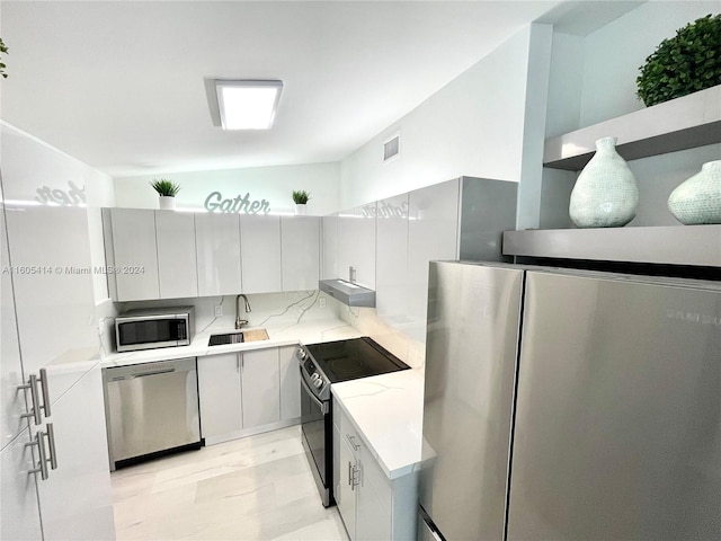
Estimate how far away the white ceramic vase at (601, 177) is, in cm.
87.3
